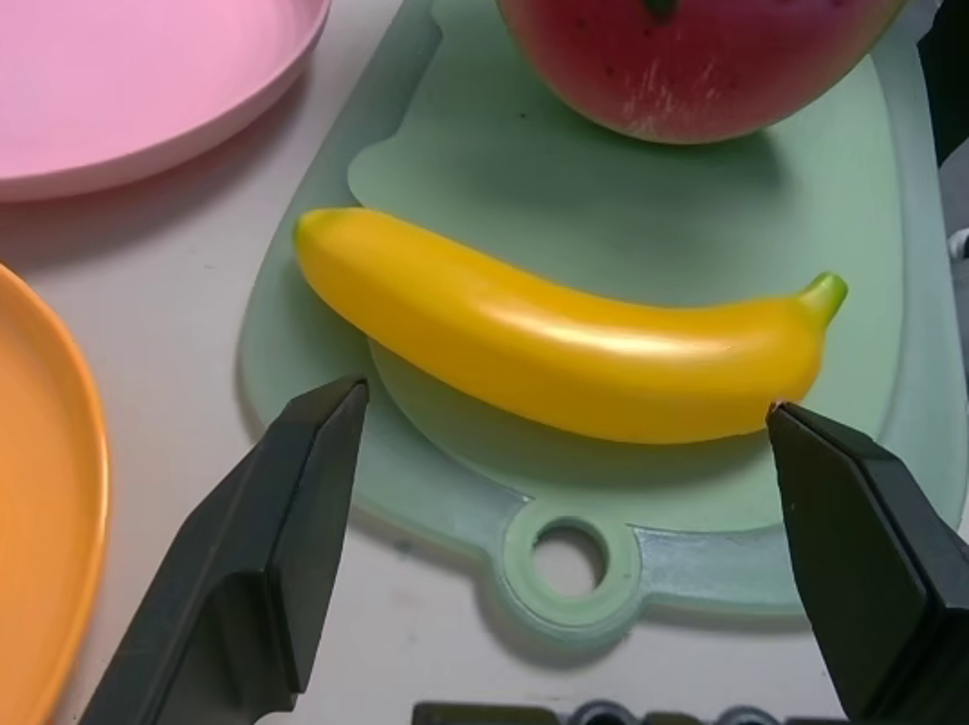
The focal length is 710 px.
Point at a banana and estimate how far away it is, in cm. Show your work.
Location: (562, 348)
Edges: (325, 302), (820, 371)
Apparent span = sqrt((820 - 325)**2 + (371 - 302)**2) = 500 px
Real span ~ 14.0 cm
Distance = focal length * real span / apparent span = 710 * 14.0 / 500 = 19.9 cm
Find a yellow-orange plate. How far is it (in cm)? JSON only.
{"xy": [2, 538], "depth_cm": 17.2}
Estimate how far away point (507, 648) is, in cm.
17.5
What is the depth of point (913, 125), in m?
0.290
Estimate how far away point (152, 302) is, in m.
0.218
